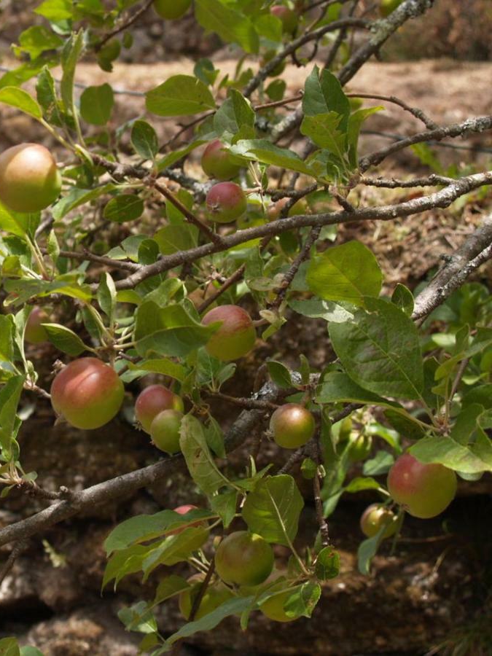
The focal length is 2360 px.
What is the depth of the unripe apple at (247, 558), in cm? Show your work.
Edges: (214, 558), (273, 558)
Real size ≈ 4.1 cm
Size in pixels = 273 - 214 = 59 px
Depth = focal length · real size / size in pixels = 2360 · 4.1 / 59 = 164.0 cm
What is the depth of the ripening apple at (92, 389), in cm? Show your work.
Edges: (50, 393), (124, 393)
Real size ≈ 5.0 cm
Size in pixels = 124 - 50 = 74 px
Depth = focal length · real size / size in pixels = 2360 · 5.0 / 74 = 159.5 cm
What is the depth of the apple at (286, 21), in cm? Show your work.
Edges: (277, 4), (295, 32)
Real size ≈ 2.9 cm
Size in pixels = √((295 - 277)² + (32 - 4)²) = 33 px
Depth = focal length · real size / size in pixels = 2360 · 2.9 / 33 = 207.4 cm
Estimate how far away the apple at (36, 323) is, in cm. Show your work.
Edges: (36, 306), (36, 344)
Real size ≈ 2.8 cm
Size in pixels = 344 - 306 = 38 px
Depth = focal length · real size / size in pixels = 2360 · 2.8 / 38 = 173.9 cm
